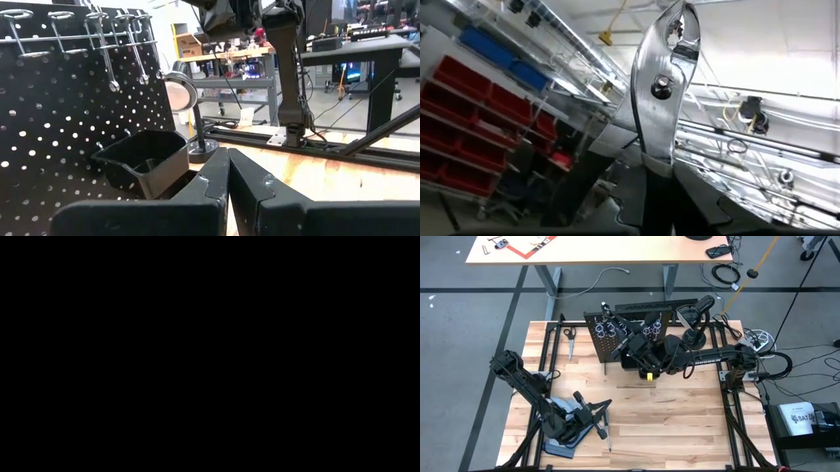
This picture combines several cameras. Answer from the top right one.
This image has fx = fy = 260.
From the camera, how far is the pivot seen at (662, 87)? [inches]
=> 4.2 in from the camera.
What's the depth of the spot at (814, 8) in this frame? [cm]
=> 223.1 cm from the camera.
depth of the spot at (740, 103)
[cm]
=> It's 395.0 cm away.
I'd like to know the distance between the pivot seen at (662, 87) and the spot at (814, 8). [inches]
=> About 110.0 in apart.
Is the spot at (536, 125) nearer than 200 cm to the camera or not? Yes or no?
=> no
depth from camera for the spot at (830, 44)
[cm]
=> It's about 244.7 cm away.
